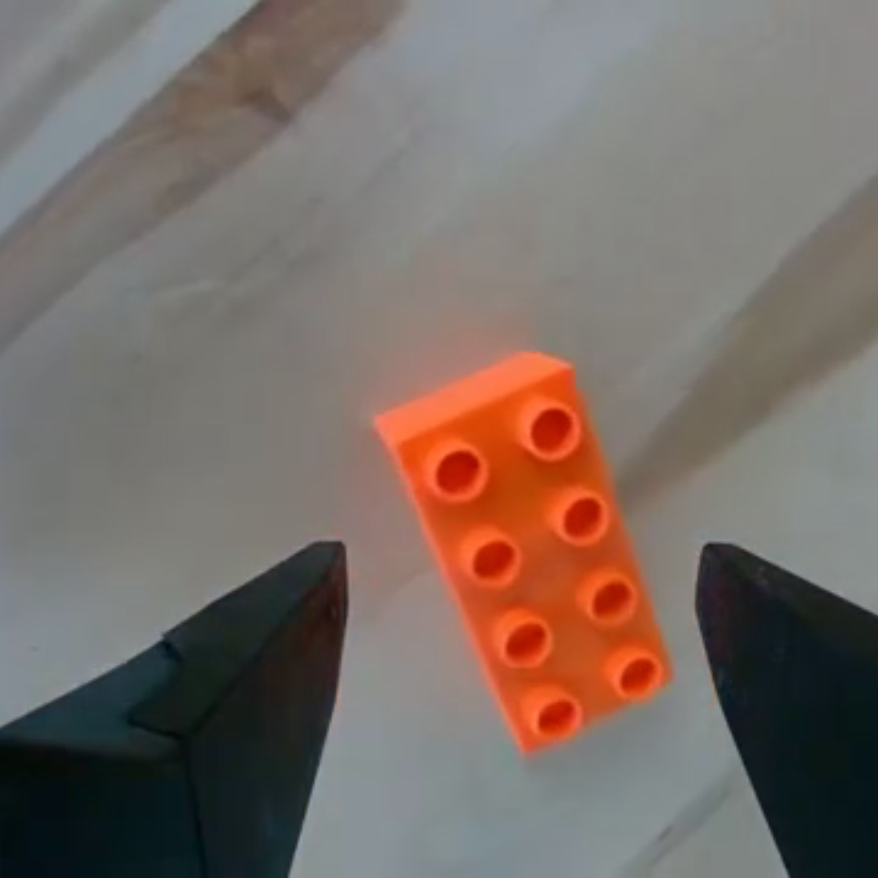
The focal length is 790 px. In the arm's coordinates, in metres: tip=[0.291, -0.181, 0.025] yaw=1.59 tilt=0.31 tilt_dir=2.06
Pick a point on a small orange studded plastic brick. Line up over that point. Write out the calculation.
Small orange studded plastic brick: pixel (488, 440)
Going straight down, the gripper lands at: (498, 545)
Offset right in the image ≈ -0.001 m
Offset up in the image ≈ 0.016 m
Image right, in the arm's axes = (cos(yaw), sin(yaw)) = (cos(1.59), sin(1.59)) = (-0.019, 1.000)
Image up, in the arm's axes = (-sin(yaw), cos(yaw)) = (-1.000, -0.019)
Move = offset right × image right + offset up × image up = -0.001 × (-0.019, 1.000) + 0.016 × (-1.000, -0.019) = (-0.016, -0.001) m
Goal = tip + move = (0.291, -0.181) + (-0.016, -0.001) = (0.275, -0.182) m
Distance to move = √((-0.016)² + (-0.001)²) = 0.016 m
Already lined up (within 0.02 m)? 0.016 < 0.02, so yes
